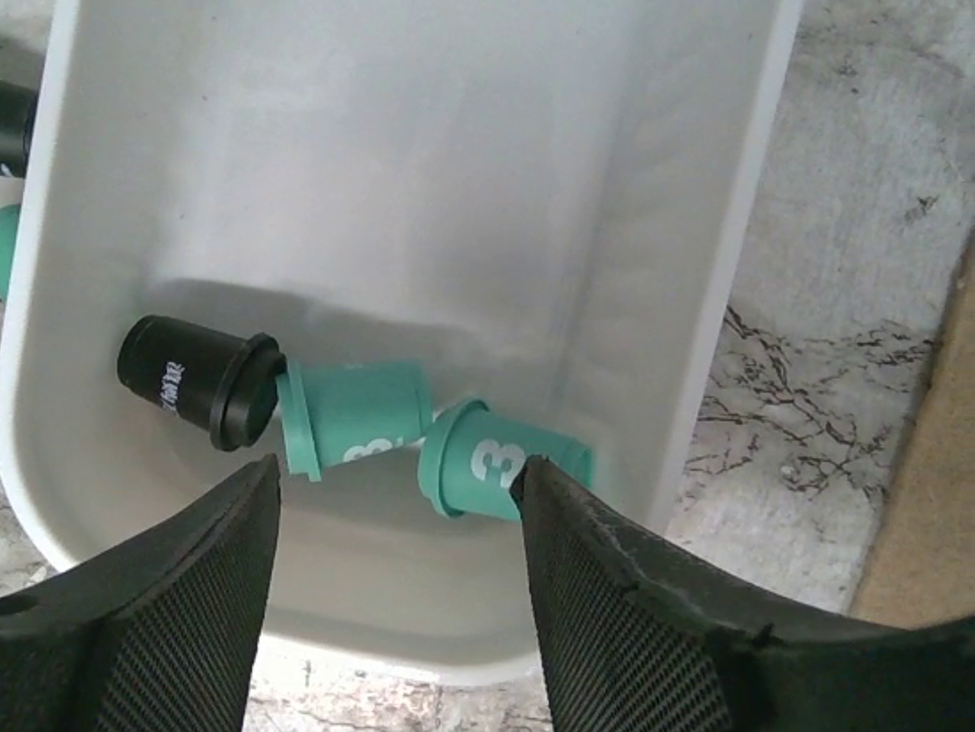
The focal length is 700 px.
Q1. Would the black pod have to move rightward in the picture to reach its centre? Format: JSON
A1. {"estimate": "yes"}

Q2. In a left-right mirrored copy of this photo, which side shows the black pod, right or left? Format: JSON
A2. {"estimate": "right"}

